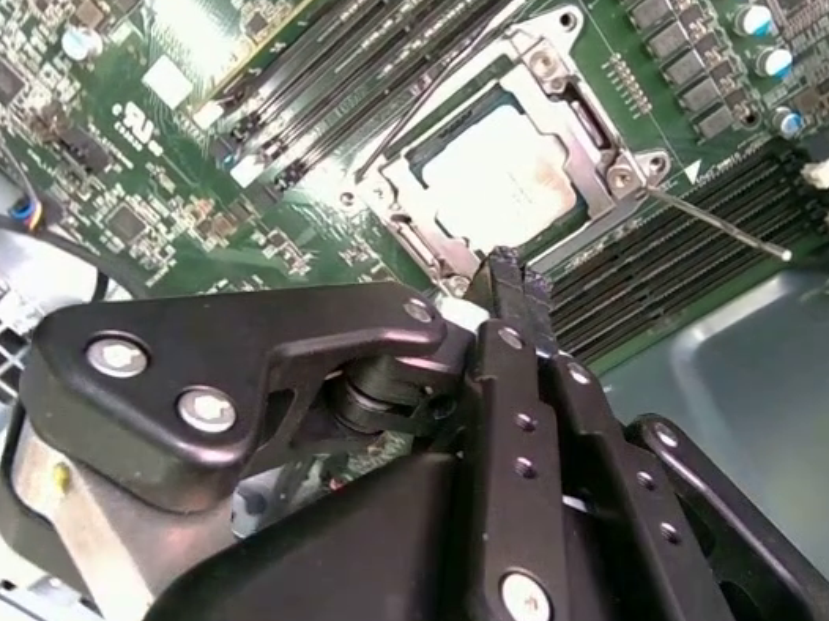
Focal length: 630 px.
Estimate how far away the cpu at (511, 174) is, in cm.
21.3
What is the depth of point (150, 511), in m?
0.07
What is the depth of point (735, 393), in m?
0.21
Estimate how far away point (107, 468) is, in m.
0.07
